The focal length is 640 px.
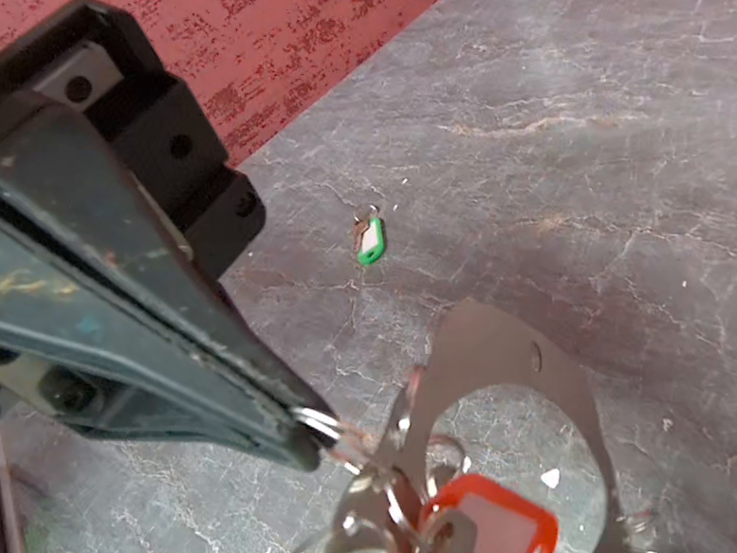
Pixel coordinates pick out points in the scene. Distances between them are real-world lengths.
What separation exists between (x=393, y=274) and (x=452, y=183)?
8.8 centimetres

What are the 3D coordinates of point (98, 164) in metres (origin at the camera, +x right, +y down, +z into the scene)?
(-0.051, -0.021, 0.141)

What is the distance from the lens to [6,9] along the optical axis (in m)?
0.640

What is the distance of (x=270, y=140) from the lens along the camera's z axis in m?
0.709

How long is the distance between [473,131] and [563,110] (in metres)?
0.080

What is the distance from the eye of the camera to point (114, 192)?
139mm

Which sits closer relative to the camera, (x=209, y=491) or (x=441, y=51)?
(x=209, y=491)

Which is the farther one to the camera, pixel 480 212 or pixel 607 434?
pixel 480 212

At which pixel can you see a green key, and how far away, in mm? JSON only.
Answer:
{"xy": [370, 240], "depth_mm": 495}

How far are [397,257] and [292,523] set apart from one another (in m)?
0.179

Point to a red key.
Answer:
(503, 541)

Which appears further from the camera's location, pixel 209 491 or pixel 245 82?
pixel 245 82

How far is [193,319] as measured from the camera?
0.128 m

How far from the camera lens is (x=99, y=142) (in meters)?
0.144

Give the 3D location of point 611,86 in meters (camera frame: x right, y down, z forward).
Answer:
(0.189, -0.139, 0.466)

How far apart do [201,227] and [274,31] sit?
609mm

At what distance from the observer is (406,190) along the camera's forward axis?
51.7 cm

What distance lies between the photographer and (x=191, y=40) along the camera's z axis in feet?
2.334

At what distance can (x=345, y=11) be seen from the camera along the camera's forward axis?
774 millimetres
